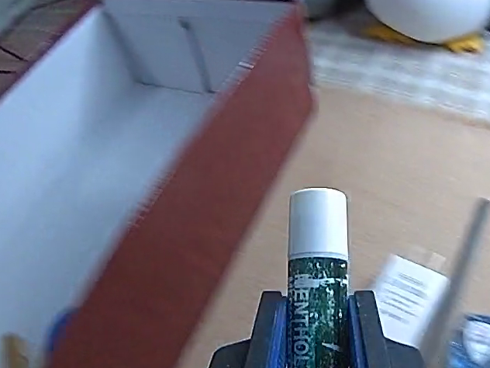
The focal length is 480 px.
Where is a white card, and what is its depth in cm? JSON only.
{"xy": [412, 288], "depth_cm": 25.1}
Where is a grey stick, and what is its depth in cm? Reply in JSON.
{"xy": [466, 257], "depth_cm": 28.3}
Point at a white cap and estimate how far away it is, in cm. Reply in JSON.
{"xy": [318, 223], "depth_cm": 12.0}
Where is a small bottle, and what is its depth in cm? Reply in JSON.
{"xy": [481, 350], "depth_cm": 22.9}
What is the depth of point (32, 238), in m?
0.33
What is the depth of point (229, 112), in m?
0.25
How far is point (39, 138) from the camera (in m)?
0.34
